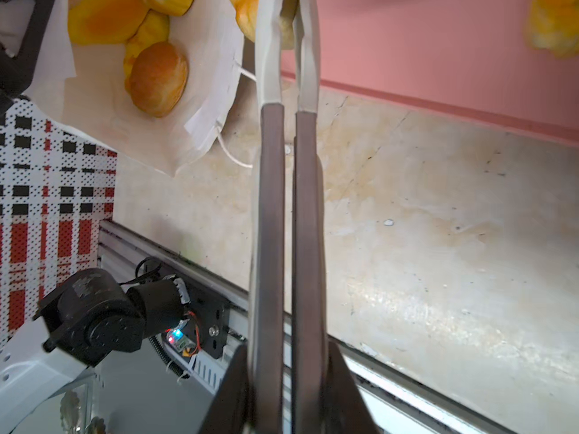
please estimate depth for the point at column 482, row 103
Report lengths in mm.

approx. 199 mm

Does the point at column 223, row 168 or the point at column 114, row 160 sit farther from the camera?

the point at column 114, row 160

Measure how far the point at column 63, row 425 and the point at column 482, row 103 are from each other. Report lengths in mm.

approx. 915 mm

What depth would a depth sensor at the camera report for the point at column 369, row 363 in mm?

approx. 263 mm

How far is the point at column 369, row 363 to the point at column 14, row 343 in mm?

approx. 344 mm

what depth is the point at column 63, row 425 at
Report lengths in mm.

approx. 664 mm

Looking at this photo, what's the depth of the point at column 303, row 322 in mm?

approx. 75 mm

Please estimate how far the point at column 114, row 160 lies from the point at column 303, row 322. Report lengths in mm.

approx. 669 mm

